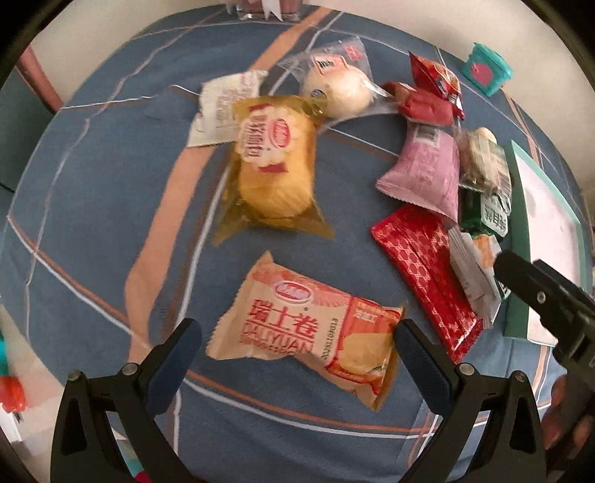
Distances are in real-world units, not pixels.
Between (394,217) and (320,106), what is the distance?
0.308 ft

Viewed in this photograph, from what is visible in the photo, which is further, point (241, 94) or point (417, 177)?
point (241, 94)

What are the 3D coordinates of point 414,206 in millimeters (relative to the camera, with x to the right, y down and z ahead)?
(86, -36, 149)

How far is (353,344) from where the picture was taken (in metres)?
0.100

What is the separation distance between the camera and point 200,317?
0.424 ft

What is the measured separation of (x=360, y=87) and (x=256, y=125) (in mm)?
90

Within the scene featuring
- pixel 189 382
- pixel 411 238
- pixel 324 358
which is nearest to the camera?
pixel 324 358

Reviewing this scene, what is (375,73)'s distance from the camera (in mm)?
185

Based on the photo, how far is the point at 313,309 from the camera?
4.14 inches

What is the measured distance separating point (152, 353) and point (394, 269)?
14.4cm

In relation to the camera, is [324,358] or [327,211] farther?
[327,211]

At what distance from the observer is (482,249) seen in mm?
112

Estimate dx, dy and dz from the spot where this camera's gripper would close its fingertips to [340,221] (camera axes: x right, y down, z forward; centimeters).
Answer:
(2.9, -5.7, 1.7)

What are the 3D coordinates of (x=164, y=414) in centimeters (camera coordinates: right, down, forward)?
(-9.2, 11.1, 11.0)

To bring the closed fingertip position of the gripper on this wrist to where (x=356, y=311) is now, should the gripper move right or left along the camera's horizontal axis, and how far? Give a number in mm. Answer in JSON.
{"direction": "right", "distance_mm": 30}

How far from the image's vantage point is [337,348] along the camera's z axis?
9.8 cm

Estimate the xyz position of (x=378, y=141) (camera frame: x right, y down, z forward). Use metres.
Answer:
(0.068, -0.095, 0.165)

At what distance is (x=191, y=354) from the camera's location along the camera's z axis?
0.286 ft

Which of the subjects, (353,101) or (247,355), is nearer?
(247,355)

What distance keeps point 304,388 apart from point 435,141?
7.71 inches

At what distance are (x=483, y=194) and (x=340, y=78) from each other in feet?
0.479

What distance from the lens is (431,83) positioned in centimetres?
14.8

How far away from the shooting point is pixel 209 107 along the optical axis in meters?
0.145

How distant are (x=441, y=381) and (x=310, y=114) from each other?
16.0 centimetres

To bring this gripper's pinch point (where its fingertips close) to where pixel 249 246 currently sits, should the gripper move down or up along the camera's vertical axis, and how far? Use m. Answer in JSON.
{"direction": "up", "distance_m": 0.040}

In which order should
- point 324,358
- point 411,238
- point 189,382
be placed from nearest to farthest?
point 324,358 < point 189,382 < point 411,238

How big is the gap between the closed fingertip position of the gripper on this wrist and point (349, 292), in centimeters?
3.6
